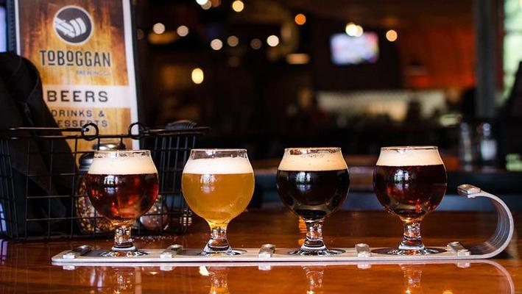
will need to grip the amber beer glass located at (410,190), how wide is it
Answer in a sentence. A gripper closing on the amber beer glass located at (410,190) needs an opening of about 0.065 metres.
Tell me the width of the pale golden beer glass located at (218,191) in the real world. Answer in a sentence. The physical width of the pale golden beer glass located at (218,191) comes out to 0.065 metres.
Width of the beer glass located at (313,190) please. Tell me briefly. The beer glass located at (313,190) measures 0.064 metres across.
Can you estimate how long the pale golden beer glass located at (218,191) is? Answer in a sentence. The object referred to as the pale golden beer glass located at (218,191) is roughly 0.096 metres long.
